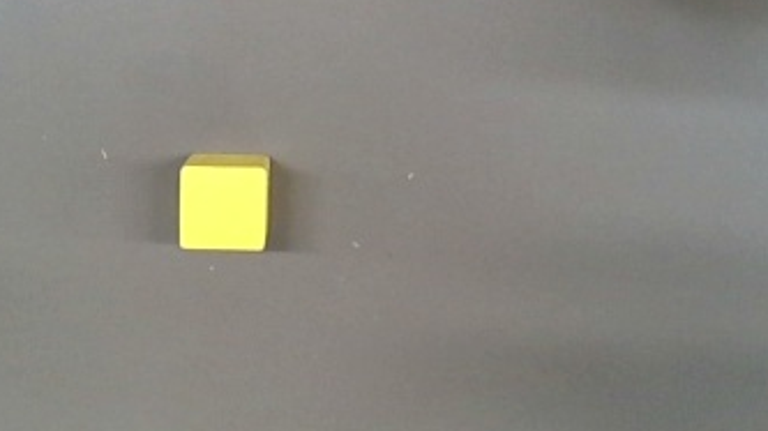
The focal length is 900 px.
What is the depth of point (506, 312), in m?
0.573
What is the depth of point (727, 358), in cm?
57.4
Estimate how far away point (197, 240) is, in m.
0.519
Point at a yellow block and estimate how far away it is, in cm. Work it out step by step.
Location: (224, 187)
Opposite edges: (224, 155), (224, 250)
Apparent span = 250 - 155 = 95 px
True span ≈ 5.5 cm
Depth = focal length × true span / apparent span = 900 × 5.5 / 95 = 52.1 cm
